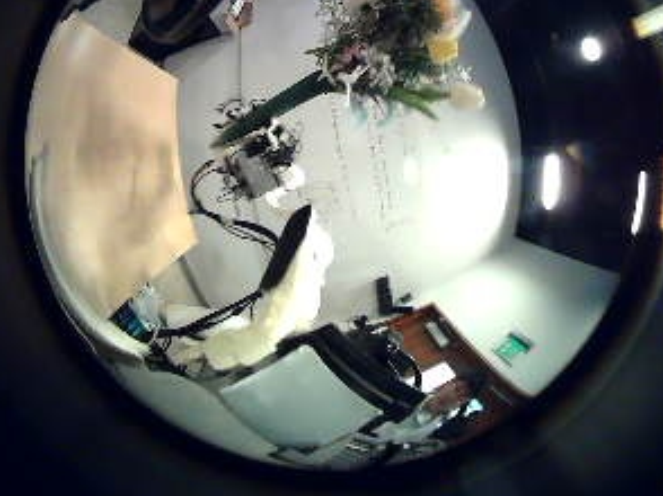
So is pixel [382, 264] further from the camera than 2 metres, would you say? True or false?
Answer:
false
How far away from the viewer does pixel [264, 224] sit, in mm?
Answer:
About 1162 millimetres.
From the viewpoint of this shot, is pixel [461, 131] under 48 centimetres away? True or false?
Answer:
false
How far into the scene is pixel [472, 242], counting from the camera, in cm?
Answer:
I'd say 152.7 centimetres.
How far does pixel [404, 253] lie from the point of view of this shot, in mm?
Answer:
Estimated at 1387 millimetres.
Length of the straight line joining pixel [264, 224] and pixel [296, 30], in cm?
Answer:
Straight line: 143.1 centimetres.
